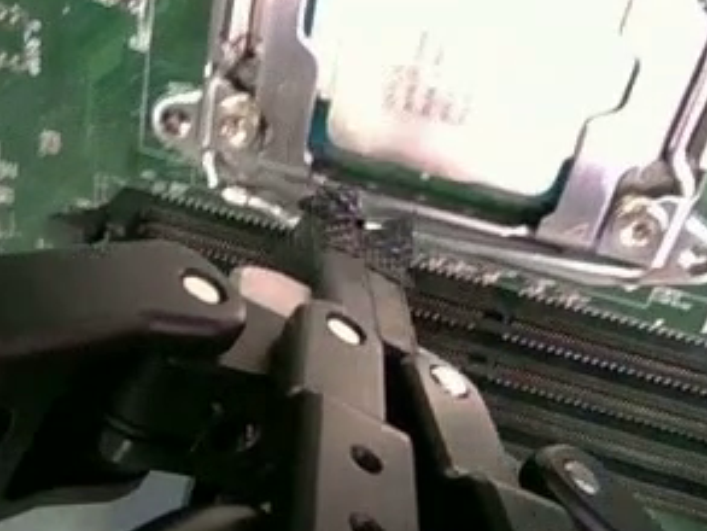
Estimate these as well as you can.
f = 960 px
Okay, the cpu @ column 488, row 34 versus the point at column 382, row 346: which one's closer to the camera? Of the cpu @ column 488, row 34 and the point at column 382, row 346, nearest the camera position is the point at column 382, row 346.
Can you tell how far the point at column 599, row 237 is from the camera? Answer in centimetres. The point at column 599, row 237 appears at a camera distance of 16.4 centimetres.
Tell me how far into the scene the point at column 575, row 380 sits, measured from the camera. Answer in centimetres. Looking through the camera, the point at column 575, row 380 is about 18.3 centimetres away.
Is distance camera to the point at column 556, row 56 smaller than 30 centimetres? Yes.
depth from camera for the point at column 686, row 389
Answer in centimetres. The distance between the lens and the point at column 686, row 389 is 18.0 centimetres.
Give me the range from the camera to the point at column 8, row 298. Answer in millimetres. The point at column 8, row 298 sits 91 millimetres from the camera.
